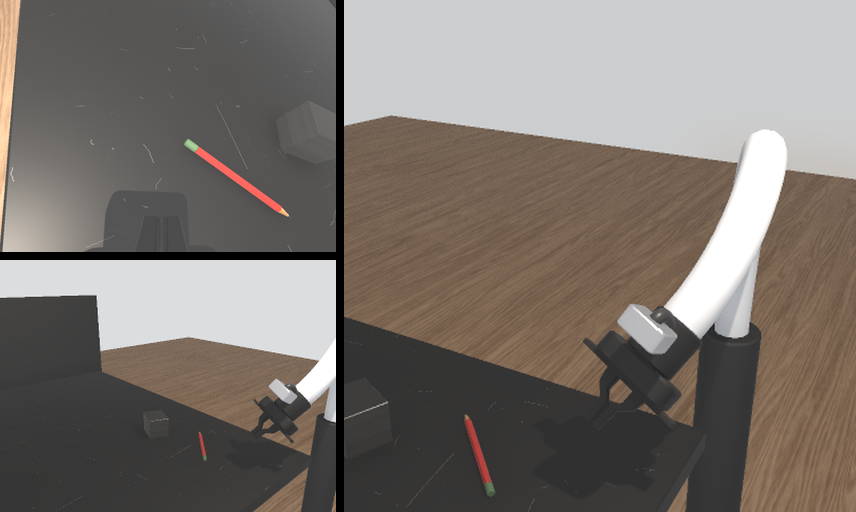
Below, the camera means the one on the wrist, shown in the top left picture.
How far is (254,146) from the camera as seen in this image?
282 mm

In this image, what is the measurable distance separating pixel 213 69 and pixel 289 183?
0.189 m

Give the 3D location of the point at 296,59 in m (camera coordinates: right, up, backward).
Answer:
(0.280, 0.145, -0.475)

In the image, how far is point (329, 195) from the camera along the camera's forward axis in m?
0.300

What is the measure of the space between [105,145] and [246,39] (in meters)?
0.362

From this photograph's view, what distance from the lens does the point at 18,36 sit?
0.694ft

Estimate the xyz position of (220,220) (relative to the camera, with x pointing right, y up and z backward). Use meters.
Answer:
(0.051, -0.093, -0.209)

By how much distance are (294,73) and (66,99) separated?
1.421 feet

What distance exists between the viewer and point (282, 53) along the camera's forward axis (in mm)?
458

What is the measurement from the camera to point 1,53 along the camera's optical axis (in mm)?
1028

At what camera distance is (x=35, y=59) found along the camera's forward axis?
20.7cm

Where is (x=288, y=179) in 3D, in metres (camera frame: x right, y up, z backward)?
(0.155, -0.070, -0.279)

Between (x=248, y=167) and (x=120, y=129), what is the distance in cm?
15.9

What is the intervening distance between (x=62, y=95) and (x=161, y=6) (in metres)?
0.239

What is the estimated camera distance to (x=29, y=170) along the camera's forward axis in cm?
16.0

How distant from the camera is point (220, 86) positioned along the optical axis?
0.312 m

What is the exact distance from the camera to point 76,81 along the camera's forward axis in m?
0.214
